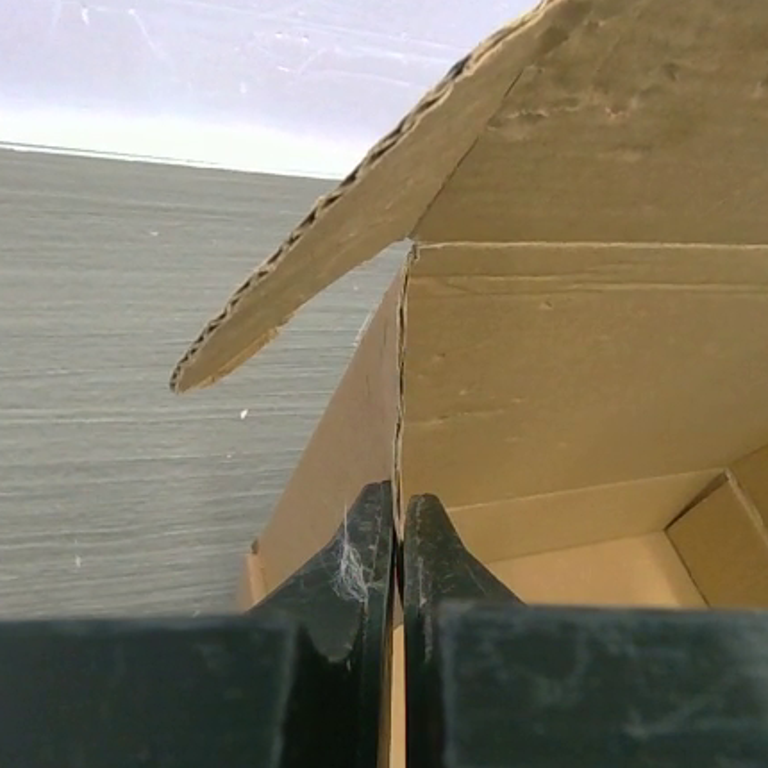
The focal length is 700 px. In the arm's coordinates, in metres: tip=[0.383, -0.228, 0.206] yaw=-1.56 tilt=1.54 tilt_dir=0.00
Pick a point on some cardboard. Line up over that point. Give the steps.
Cardboard: at (667, 347)
Where the gripper would land: (260, 725)
Offset right in the image ≈ 0.081 m
Offset up in the image ≈ 0.065 m
Image right, in the arm's axes = (cos(yaw), sin(yaw)) = (cos(-1.56), sin(-1.56)) = (0.011, -1.000)
Image up, in the arm's axes = (-sin(yaw), cos(yaw)) = (1.000, 0.011)
Move = offset right × image right + offset up × image up = 0.081 × (0.011, -1.000) + 0.065 × (1.000, 0.011) = (0.066, -0.080) m
Target = tip + move = (0.383, -0.228) + (0.066, -0.080) = (0.449, -0.308) m
Distance to move = √(0.066² + (-0.080)²) = 0.104 m
Lined up already (within 0.02 m)? 0.104 ≥ 0.02, so no
